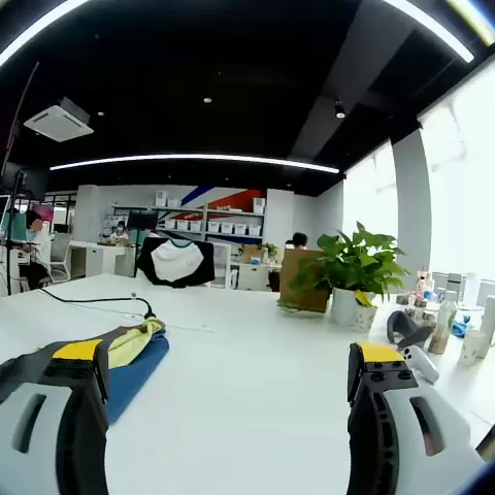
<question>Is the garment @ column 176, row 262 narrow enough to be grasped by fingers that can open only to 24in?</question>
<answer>yes</answer>
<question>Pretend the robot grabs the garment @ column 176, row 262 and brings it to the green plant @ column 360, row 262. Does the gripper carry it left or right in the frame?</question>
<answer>right</answer>
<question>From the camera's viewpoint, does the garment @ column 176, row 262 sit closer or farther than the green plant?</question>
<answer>farther</answer>
